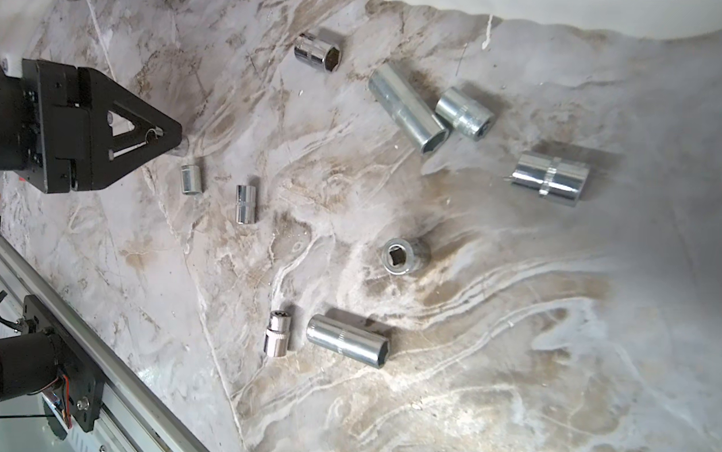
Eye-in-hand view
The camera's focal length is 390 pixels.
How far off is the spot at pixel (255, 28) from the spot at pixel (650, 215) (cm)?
24.5 centimetres.
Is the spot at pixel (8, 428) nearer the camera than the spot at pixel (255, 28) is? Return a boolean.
False
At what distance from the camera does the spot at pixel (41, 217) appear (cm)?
44.1 centimetres.
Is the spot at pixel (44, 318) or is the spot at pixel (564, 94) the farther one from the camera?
The spot at pixel (44, 318).
